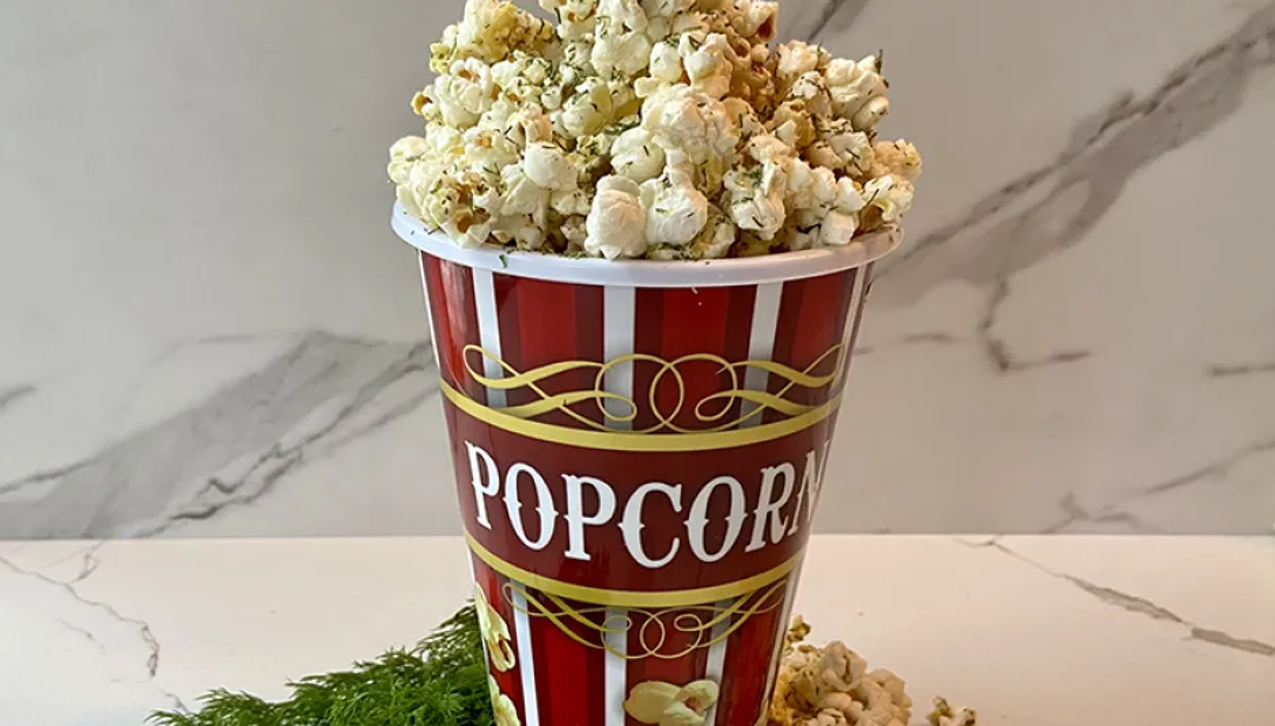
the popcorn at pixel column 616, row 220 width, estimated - 0.017 m
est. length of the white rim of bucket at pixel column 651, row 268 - 0.150 m
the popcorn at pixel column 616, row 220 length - 0.024 m
